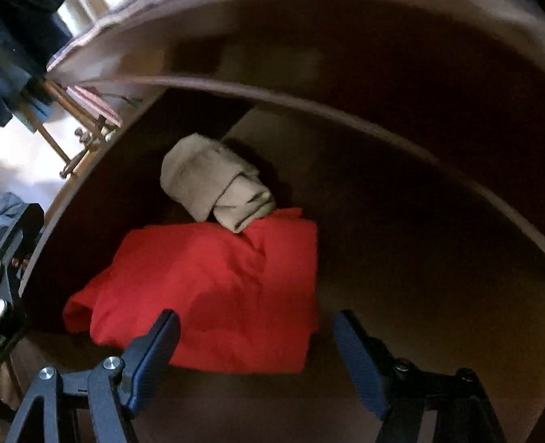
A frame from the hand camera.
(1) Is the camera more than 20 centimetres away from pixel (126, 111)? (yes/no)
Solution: Yes
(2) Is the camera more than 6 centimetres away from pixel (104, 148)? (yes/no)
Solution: Yes
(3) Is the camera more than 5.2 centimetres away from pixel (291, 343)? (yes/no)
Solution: Yes
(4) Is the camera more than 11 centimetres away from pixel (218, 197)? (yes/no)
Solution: Yes
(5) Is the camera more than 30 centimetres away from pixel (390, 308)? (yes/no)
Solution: No
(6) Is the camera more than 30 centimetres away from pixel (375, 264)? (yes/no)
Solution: No
